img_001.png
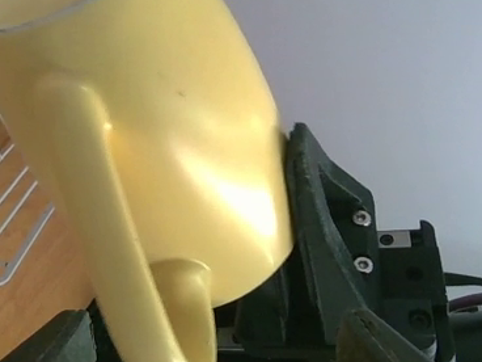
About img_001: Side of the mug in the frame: left.
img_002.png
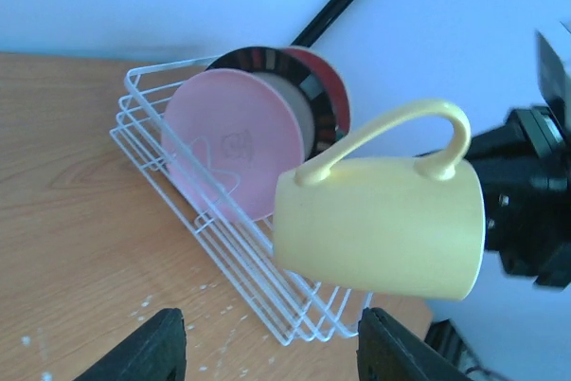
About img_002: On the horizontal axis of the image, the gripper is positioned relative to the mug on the left.
